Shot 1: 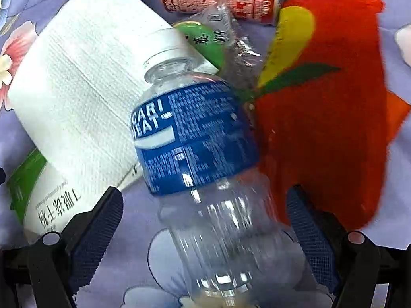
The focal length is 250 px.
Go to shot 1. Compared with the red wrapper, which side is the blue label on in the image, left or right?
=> left
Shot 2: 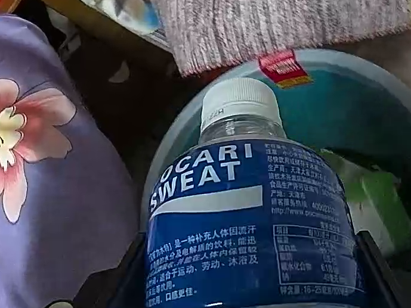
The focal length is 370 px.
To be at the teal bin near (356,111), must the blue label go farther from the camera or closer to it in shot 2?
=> farther
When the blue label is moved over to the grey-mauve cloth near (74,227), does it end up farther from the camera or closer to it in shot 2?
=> farther
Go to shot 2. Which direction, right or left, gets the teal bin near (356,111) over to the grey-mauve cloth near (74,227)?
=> left
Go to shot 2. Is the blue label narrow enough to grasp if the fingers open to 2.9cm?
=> no
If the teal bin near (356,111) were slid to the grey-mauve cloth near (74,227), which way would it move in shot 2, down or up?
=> down
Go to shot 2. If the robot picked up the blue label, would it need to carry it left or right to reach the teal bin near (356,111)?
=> right
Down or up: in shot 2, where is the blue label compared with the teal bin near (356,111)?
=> down
